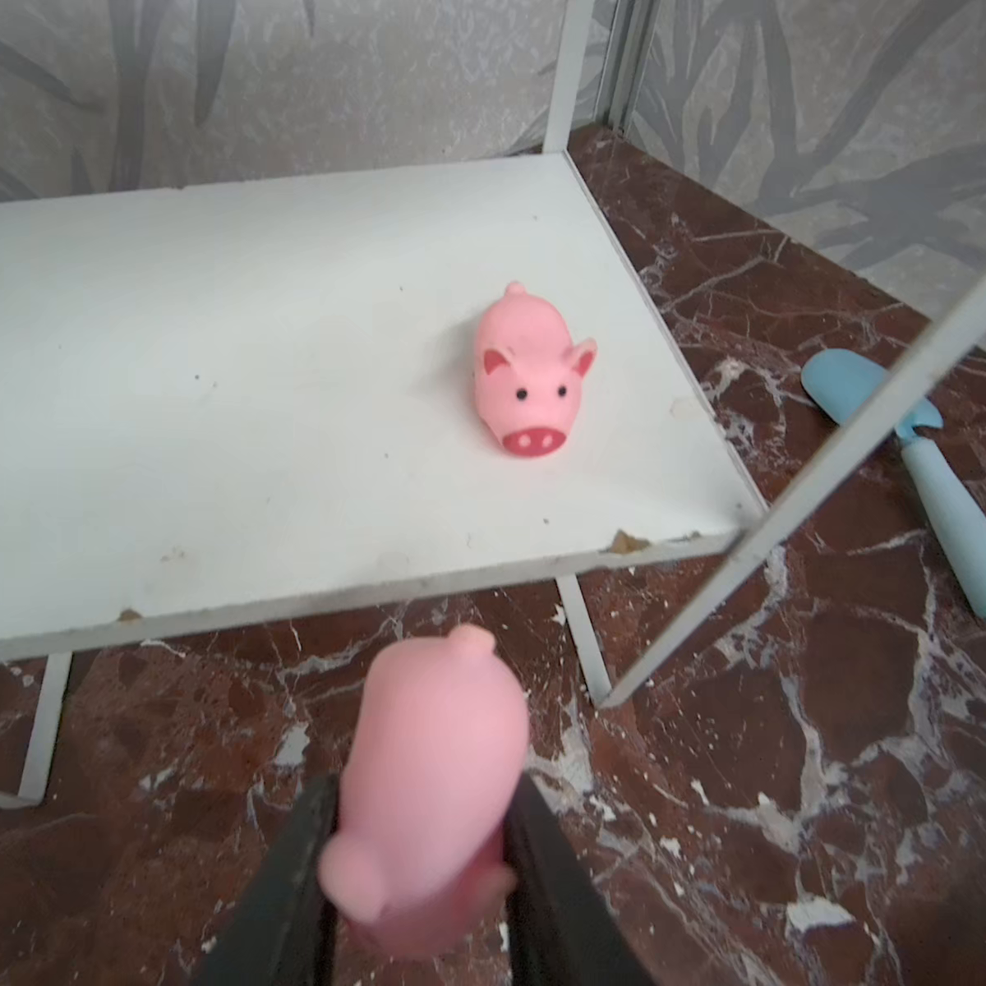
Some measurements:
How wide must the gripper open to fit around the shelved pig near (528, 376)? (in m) A grasp on the shelved pig near (528, 376) requires a jaw opening of about 0.032 m.
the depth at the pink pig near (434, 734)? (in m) The range from the camera to the pink pig near (434, 734) is 0.083 m.
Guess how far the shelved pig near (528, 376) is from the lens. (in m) The estimated depth of the shelved pig near (528, 376) from the camera is 0.151 m.
